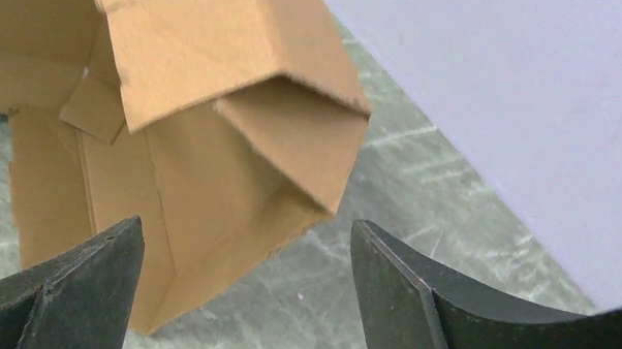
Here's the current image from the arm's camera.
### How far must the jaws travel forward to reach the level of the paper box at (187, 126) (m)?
Approx. 0.181m

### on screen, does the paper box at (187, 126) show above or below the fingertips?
Above

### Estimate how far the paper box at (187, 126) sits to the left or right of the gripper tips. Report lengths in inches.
Left by 2.2in

